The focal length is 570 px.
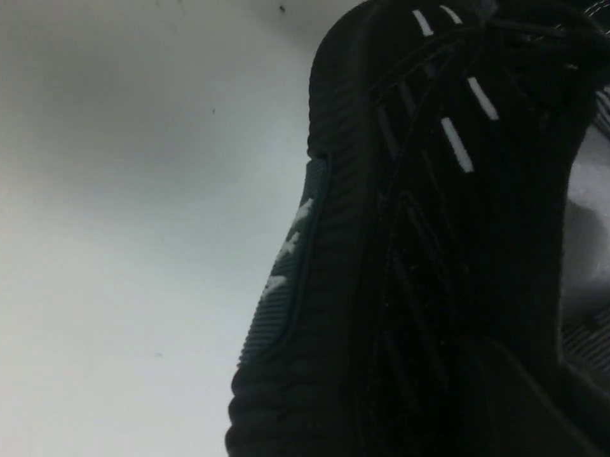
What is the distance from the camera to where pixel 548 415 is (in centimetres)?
9.0

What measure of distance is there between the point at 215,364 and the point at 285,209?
9.8 cm

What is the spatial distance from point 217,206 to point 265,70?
0.302ft

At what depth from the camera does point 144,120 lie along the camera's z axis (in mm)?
291

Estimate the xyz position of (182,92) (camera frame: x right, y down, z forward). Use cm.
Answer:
(-6.6, -7.3, 30.6)

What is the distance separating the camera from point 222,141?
1.041 ft

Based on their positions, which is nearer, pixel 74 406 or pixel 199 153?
pixel 74 406

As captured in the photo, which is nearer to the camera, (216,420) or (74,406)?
(74,406)

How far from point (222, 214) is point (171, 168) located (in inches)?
1.46

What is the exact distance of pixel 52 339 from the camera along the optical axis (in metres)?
0.249

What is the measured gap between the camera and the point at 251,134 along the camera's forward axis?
0.329 metres

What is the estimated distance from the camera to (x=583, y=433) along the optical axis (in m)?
0.087

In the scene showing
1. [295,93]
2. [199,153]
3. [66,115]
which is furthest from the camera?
[295,93]

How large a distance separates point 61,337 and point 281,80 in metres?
0.193

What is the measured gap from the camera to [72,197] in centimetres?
26.3

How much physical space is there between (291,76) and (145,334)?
0.178 meters

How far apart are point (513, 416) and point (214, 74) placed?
27.1 centimetres

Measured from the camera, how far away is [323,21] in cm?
37.6

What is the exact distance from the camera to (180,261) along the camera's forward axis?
292 mm

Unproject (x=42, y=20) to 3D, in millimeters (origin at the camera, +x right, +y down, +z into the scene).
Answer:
(-123, -98, 267)

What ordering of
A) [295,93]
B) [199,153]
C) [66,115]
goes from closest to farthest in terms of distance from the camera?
[66,115] → [199,153] → [295,93]

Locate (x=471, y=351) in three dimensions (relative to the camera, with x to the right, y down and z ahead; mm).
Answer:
(31, 23, 109)
